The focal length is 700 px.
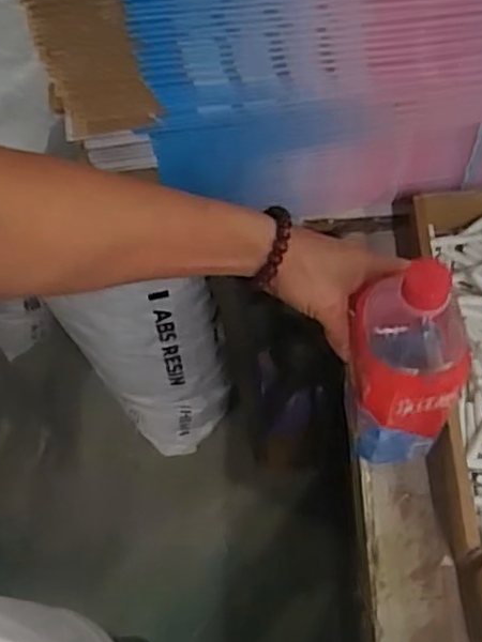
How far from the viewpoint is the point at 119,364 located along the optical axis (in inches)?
46.73

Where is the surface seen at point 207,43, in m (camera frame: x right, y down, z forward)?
(-0.022, -0.204, 0.575)

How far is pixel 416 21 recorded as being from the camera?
577 mm

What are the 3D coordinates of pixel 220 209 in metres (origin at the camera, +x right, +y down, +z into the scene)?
(-0.011, -0.068, 0.467)

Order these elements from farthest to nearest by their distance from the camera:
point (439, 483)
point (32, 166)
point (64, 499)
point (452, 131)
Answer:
point (64, 499)
point (452, 131)
point (439, 483)
point (32, 166)

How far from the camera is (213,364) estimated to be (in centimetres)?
121.3

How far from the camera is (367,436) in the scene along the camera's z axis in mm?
536

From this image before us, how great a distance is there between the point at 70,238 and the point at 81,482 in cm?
102.6

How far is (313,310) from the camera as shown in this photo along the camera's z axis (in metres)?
0.51

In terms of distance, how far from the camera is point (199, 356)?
1.19 m

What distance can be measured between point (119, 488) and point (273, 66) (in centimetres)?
96.6

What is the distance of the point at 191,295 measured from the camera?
3.524 ft

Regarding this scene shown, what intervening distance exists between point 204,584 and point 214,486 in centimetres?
20.3

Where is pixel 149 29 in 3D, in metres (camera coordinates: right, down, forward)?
(-0.063, -0.207, 0.562)

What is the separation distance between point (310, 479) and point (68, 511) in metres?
0.47

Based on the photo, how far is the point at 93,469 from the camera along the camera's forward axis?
1363mm

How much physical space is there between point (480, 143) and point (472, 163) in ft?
0.08

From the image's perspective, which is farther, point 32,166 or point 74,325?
point 74,325

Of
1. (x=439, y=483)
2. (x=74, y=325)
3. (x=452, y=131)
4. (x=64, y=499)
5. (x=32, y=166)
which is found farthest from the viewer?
(x=64, y=499)

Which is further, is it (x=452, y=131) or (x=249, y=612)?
(x=249, y=612)

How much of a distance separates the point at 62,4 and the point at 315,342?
1.789ft

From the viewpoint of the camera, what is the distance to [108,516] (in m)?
1.34

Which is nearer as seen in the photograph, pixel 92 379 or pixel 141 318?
pixel 141 318
